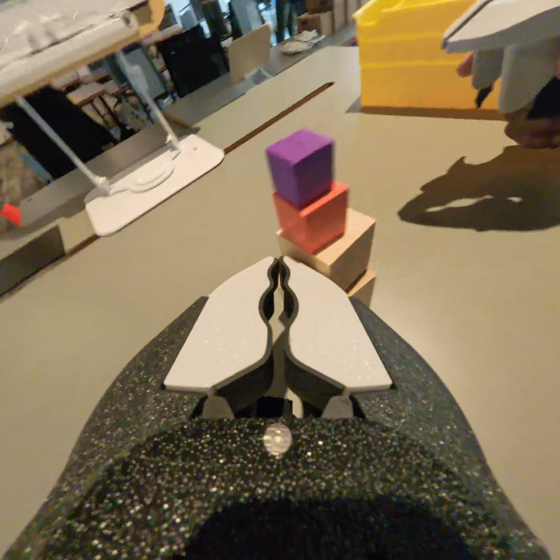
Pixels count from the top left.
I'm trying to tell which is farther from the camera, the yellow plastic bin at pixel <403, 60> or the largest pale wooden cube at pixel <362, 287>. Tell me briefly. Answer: The yellow plastic bin is the more distant one.
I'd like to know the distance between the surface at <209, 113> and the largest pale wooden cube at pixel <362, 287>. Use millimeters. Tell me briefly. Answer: Just about 1874 millimeters.
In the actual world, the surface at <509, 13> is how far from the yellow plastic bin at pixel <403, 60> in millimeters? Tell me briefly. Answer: Somewhere around 220 millimeters.
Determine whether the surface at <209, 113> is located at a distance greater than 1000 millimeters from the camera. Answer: Yes
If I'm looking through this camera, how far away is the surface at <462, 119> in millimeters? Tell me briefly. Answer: The camera is 293 millimeters from the surface at <462, 119>.
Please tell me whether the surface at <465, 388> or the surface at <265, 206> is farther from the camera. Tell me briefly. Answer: The surface at <265, 206> lies farther out.
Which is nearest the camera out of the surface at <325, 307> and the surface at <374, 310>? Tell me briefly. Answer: It's the surface at <325, 307>.
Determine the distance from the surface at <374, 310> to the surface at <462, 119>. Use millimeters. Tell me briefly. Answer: Roughly 291 millimeters.
